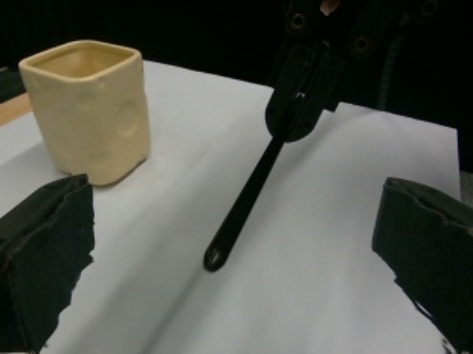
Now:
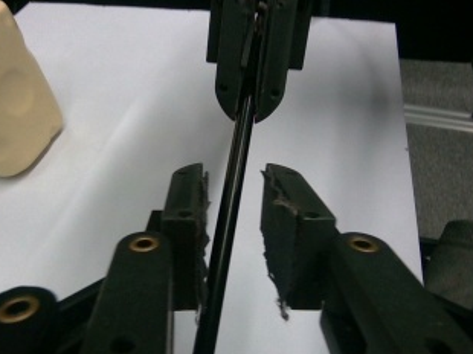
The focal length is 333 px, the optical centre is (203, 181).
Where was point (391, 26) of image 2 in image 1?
[452, 130]
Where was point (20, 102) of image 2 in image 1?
[127, 127]
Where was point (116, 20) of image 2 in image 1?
[204, 83]
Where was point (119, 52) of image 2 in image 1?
[203, 108]
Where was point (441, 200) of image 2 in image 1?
out of view
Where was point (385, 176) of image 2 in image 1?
hidden
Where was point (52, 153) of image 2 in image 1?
[135, 175]
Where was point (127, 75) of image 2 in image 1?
[207, 127]
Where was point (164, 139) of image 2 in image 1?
[232, 183]
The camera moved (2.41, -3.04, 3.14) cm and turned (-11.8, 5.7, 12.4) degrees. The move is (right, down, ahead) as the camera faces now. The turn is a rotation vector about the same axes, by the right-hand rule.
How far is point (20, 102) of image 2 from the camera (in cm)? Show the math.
In image 1: (127, 127)
Lens distortion: small
With the camera's turn undone = (127, 127) rotated by (11.8, -5.7, -12.4) degrees = (68, 74)
Disparity in x = 68 - 20 = 48 px
Pixels from centre = 68 - 203 = -135 px
Depth = (focal length * move right - pixels from centre * move ahead) / disparity = (333 * 2.41 - (-135) * 3.14) / 48 = (802.53 - (-423.9)) / 48 = 1226.43 / 48 = 25.6 cm
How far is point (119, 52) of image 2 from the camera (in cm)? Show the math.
In image 1: (203, 108)
Lens distortion: small
With the camera's turn undone = (203, 108) rotated by (11.8, -5.7, -12.4) degrees = (144, 37)
Disparity in x = 144 - 119 = 25 px
Pixels from centre = 144 - 203 = -59 px
Depth = (focal length * move right - pixels from centre * move ahead) / disparity = (333 * 2.41 - (-59) * 3.14) / 25 = (802.53 - (-185.26)) / 25 = 987.79 / 25 = 39.5 cm
